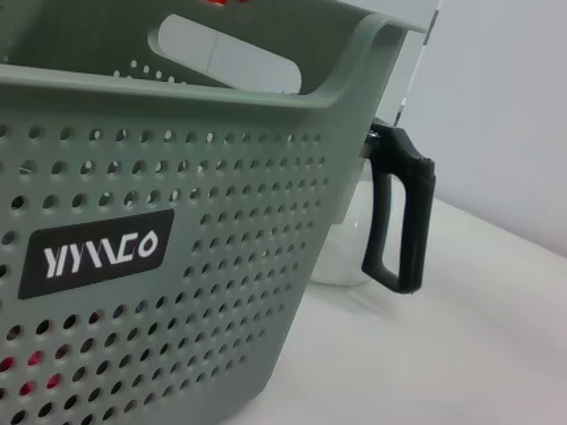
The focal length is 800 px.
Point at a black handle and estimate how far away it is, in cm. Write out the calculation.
Pixel: (393, 155)
Edges: (396, 292), (401, 130)
Size in pixels = √((401 − 396)² + (292 − 130)²) = 162 px
True size ≈ 10.9 cm
Depth = focal length × true size / size in pixels = 800 × 10.9 / 162 = 53.8 cm
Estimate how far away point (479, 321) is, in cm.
59.6
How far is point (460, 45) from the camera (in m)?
0.934
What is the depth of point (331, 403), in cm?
41.6
